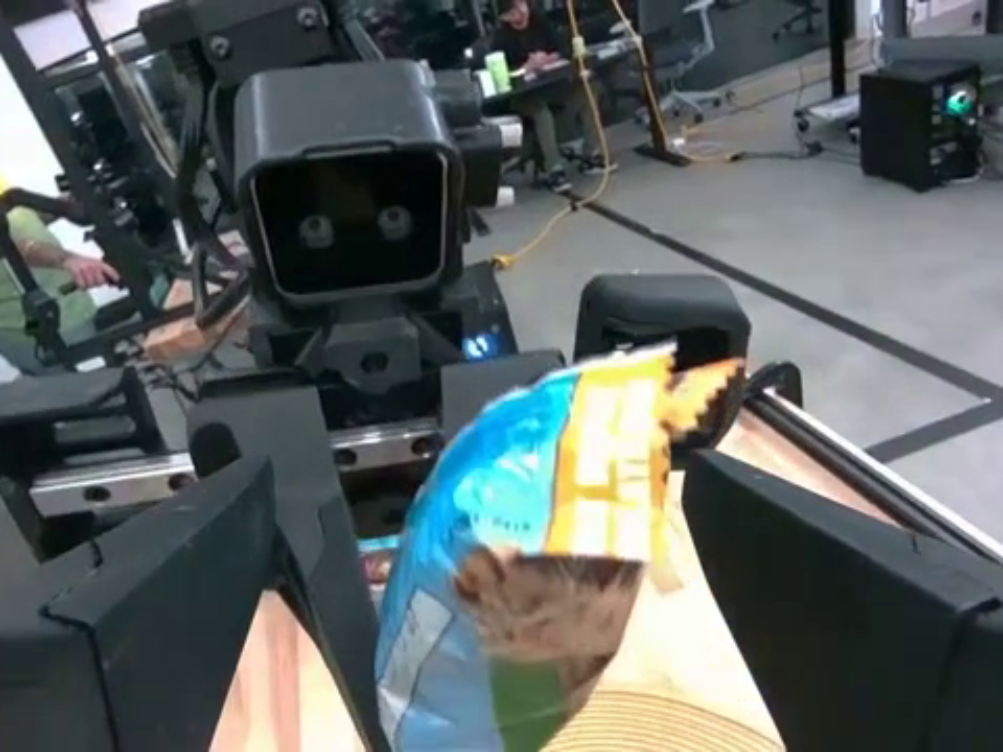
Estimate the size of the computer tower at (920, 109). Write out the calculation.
Actual size ≈ 53.9 cm
Edge pixels: (920, 63), (920, 191)
Apparent size = 191 − 63 = 128 px
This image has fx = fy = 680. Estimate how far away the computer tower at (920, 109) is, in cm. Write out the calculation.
Depth = focal length × actual size ÷ apparent size = 680 × 53.9 ÷ 128 = 286.3 cm
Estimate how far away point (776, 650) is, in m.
0.09
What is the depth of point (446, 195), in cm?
15.5
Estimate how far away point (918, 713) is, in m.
0.06
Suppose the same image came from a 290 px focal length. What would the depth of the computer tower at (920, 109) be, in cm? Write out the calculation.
Depth = focal length × actual size ÷ apparent size = 290 × 53.9 ÷ 128 = 122.1 cm
